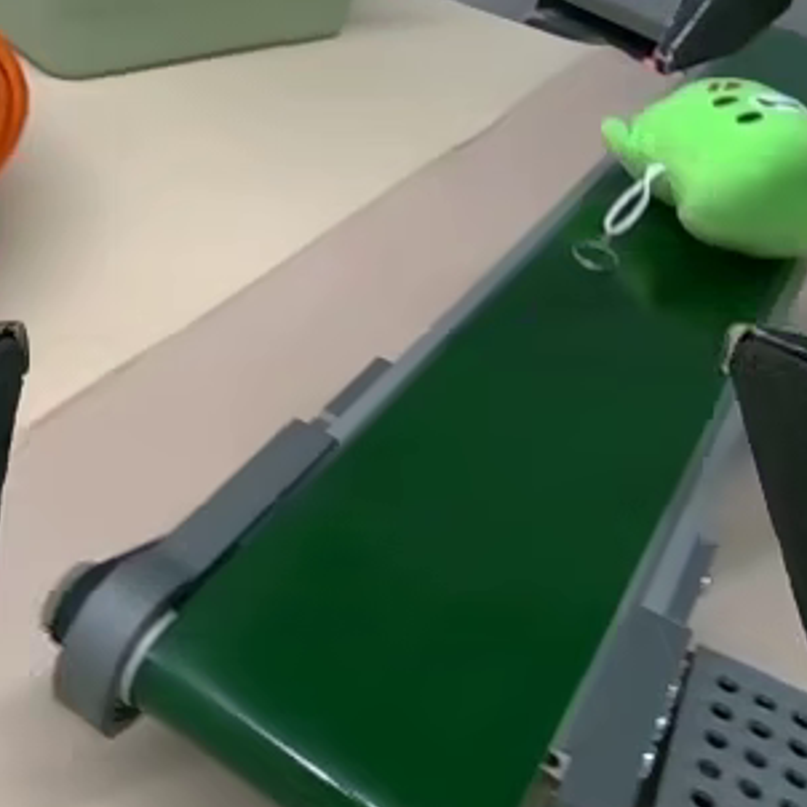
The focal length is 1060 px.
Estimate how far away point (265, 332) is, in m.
0.420
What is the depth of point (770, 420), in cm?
9.7
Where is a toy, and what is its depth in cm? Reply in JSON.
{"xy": [744, 164], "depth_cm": 34.9}
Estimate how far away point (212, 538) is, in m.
0.236
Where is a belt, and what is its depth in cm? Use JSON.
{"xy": [447, 530], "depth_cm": 24.9}
